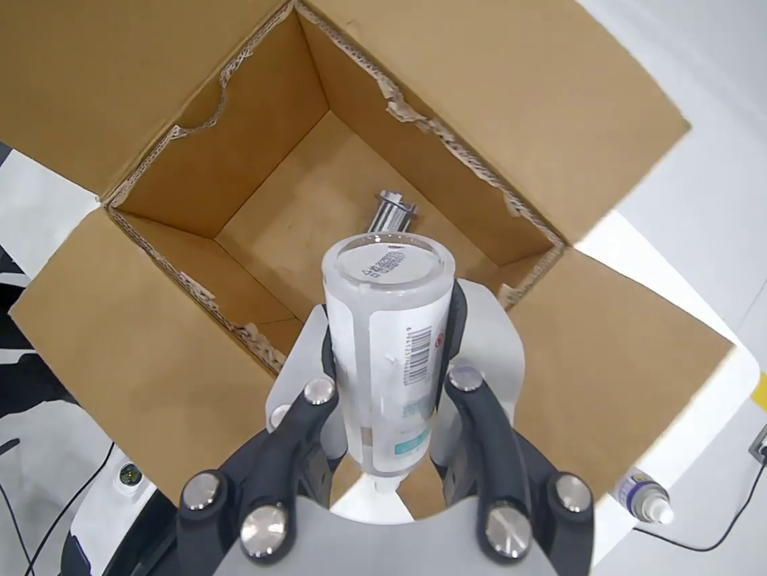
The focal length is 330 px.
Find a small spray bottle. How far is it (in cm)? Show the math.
Location: (646, 498)
Edges: (632, 515), (660, 484)
Apparent size = √((660 − 632)² + (515 − 484)²) = 42 px
Real size ≈ 4.3 cm
Depth = focal length × real size ÷ apparent size = 330 × 4.3 ÷ 42 = 33.8 cm
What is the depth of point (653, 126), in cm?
22.7
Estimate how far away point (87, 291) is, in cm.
24.8
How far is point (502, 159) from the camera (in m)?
0.248
